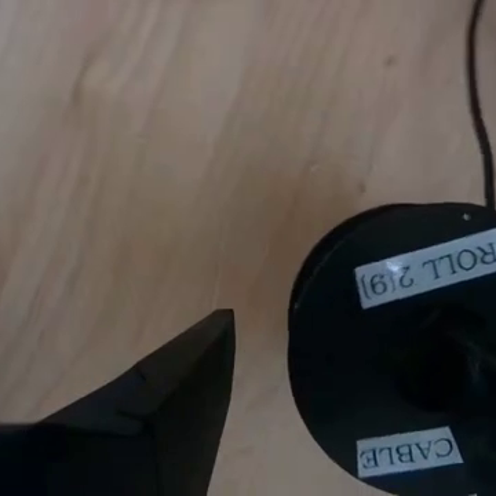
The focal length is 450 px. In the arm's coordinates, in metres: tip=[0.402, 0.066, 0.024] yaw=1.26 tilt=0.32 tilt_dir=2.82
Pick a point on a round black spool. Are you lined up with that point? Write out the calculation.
Round black spool: pixel (441, 338)
Where the gripper would land: (333, 330)
Error right in the image ≈ 0.022 m
Error up in the image ≈ 0.002 m
Image right, in the arm's axes = (cos(yaw), sin(yaw)) = (cos(1.26), sin(1.26)) = (0.306, 0.952)
Image up, in the arm's axes = (-sin(yaw), cos(yaw)) = (-0.952, 0.306)
Move = error right × image right + error up × image up = 0.022 × (0.306, 0.952) + 0.002 × (-0.952, 0.306) = (0.005, 0.022) m
Target = tip + move = (0.402, 0.066) + (0.005, 0.022) = (0.407, 0.088) m
Distance to move = √(0.005² + 0.022²) = 0.023 m
Lined up (within 0.02 m)? 0.023 ≥ 0.02, so no
